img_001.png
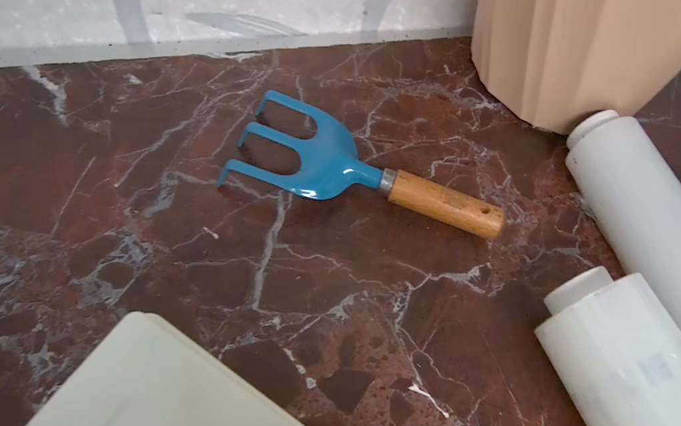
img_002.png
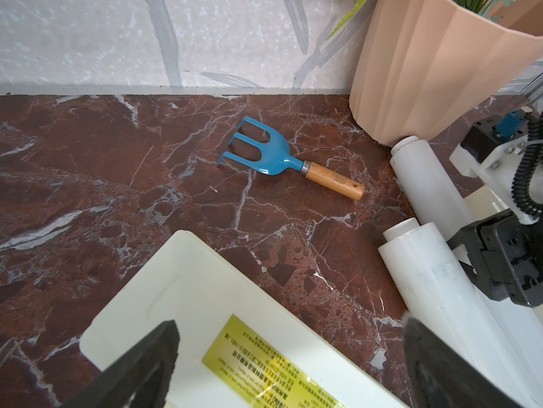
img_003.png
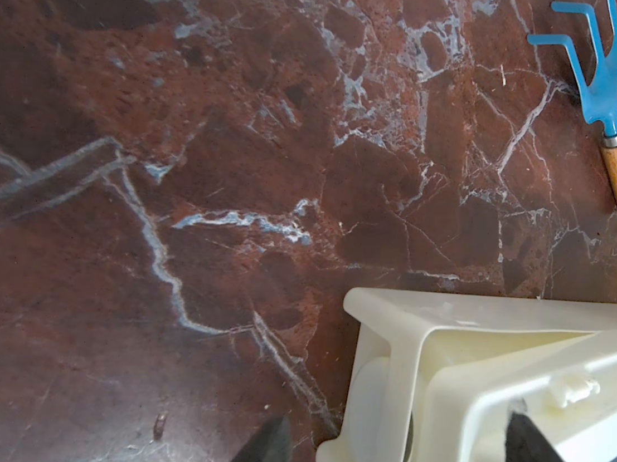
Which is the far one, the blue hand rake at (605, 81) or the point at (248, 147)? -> blue hand rake at (605, 81)
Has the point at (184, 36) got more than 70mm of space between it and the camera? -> yes
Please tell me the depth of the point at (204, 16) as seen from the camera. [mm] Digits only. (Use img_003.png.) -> 150
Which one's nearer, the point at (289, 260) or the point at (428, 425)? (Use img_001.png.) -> point at (428, 425)
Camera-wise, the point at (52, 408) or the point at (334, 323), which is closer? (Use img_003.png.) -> point at (52, 408)
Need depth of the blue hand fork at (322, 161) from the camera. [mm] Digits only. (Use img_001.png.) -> 310
